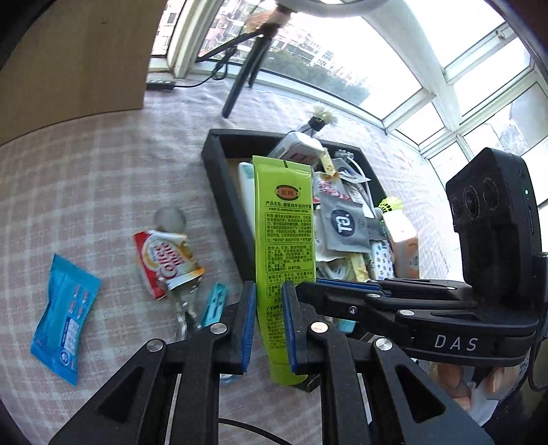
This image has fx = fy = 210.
pixel column 137, row 328 vs pixel column 339, row 229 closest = pixel column 137, row 328
camera distance pixel column 280, row 77 minus pixel column 314, row 358 = 37.4cm
relative depth pixel column 221, row 137 wrt pixel column 167, row 311 = 5.4cm
pixel column 328, row 137 z-depth = 45.0cm
range pixel column 328, row 137 to pixel column 137, row 328 = 50.5cm
